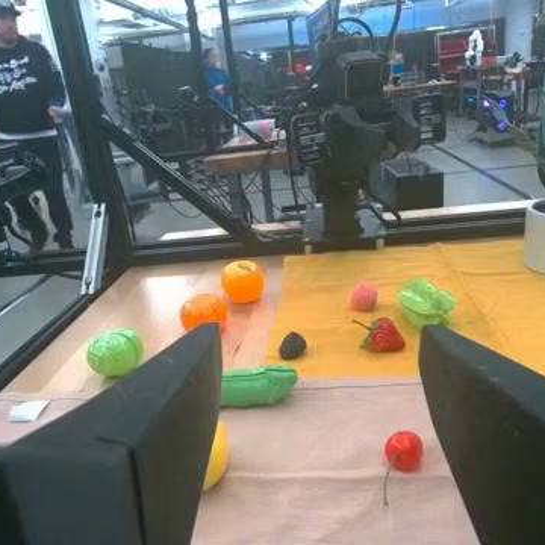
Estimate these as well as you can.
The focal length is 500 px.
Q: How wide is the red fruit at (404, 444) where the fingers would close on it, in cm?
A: 2.4 cm
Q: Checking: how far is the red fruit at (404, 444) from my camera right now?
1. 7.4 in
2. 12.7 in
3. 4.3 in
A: 2
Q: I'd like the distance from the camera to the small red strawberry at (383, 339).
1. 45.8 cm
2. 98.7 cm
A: 1
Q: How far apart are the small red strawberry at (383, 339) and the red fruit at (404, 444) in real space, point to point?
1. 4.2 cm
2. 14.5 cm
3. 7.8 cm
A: 2
